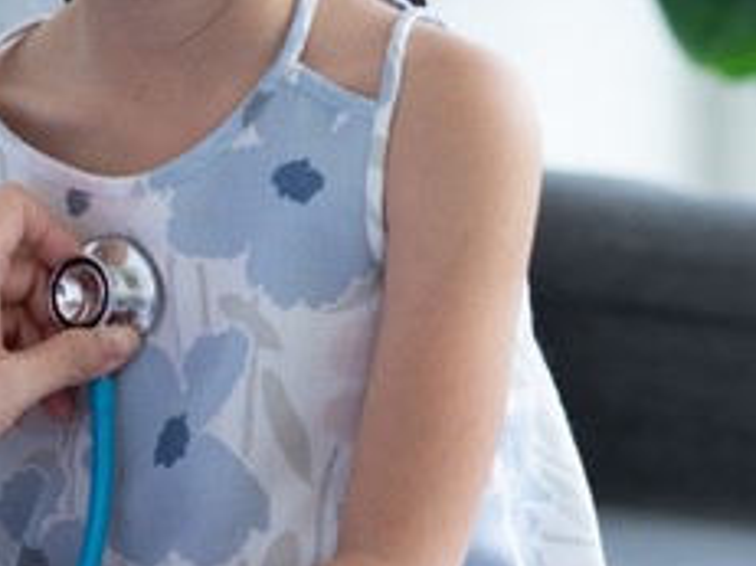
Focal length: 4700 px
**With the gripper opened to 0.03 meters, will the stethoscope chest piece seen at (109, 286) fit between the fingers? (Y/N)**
N

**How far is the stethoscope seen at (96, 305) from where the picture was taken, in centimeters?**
Estimated at 193.7 centimeters.

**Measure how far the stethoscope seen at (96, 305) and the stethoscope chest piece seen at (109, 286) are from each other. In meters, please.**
Around 0.011 meters.

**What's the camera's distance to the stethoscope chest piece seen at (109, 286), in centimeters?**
The camera is 193.3 centimeters from the stethoscope chest piece seen at (109, 286).

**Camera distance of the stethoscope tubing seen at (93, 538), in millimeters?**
1931 millimeters.

